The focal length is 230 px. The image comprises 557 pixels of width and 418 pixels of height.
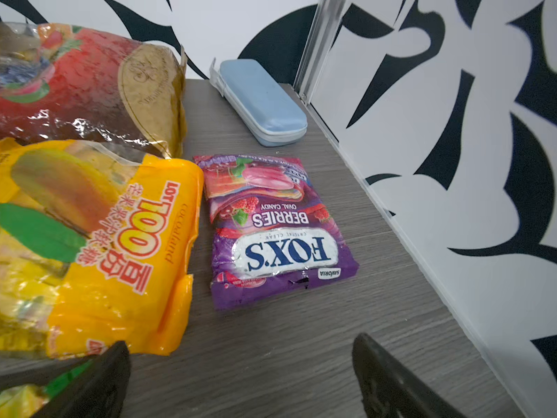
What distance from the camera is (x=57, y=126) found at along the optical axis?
17.5 centimetres

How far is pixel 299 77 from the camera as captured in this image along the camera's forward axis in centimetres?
49.3

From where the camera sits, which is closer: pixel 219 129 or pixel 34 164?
pixel 34 164

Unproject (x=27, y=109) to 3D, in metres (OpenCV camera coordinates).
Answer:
(-0.213, -0.080, 0.168)

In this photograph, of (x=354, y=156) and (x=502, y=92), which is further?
(x=354, y=156)

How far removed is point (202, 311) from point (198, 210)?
0.073 metres

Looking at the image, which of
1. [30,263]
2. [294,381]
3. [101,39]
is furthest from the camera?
[101,39]

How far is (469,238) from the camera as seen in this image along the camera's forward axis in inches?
11.43

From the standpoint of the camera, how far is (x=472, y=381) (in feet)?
0.684

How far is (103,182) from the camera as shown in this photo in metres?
0.150

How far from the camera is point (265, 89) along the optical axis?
33.0 cm

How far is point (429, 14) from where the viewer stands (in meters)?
0.303

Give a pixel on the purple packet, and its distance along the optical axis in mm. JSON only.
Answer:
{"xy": [277, 231], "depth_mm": 197}

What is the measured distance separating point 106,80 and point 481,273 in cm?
42.8

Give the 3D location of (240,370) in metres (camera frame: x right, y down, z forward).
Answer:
(-0.028, 0.104, 0.159)

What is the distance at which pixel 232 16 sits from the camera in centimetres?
38.0

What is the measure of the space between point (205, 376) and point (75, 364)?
8.2cm

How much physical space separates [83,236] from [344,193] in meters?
0.269
